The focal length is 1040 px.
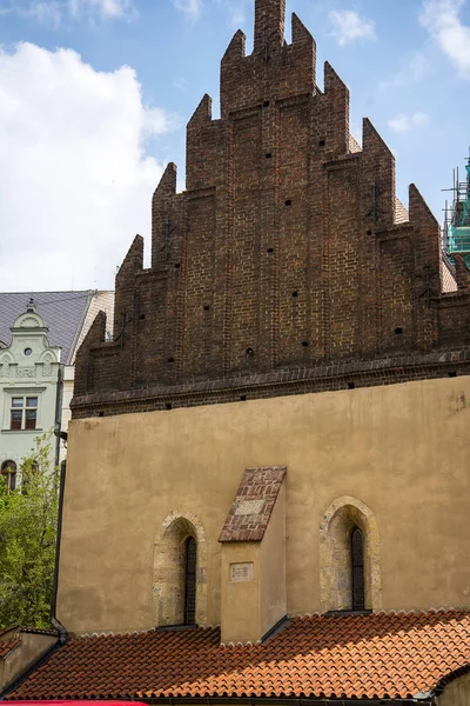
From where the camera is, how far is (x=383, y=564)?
17.4m

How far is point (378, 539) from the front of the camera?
57.7 feet

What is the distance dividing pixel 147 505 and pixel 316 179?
7018 millimetres

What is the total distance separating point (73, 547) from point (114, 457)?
1.91 meters

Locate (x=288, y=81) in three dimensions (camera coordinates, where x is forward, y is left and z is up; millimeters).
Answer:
(20906, -1075, 5446)

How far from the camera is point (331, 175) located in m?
19.9

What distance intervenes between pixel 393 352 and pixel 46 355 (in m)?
20.8

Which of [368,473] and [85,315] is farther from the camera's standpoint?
[85,315]

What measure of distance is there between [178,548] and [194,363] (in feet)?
11.7

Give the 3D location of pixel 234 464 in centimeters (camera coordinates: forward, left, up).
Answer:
(1916, 1, -205)

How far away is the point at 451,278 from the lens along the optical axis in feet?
66.6

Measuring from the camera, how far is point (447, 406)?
57.8 ft

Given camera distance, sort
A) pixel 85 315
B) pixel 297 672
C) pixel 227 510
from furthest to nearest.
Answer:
pixel 85 315, pixel 227 510, pixel 297 672

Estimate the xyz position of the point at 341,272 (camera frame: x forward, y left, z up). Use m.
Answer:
(19.31, -1.98, 1.50)

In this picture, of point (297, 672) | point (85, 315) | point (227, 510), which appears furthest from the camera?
point (85, 315)

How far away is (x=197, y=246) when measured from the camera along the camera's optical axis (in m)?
21.0

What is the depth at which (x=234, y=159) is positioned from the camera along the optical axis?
21.2 meters

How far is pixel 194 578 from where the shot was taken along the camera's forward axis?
19406 mm

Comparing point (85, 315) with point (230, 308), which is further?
point (85, 315)

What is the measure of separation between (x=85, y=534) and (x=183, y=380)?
353 cm

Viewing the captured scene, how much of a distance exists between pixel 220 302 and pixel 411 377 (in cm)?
424

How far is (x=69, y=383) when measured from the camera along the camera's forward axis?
119 feet
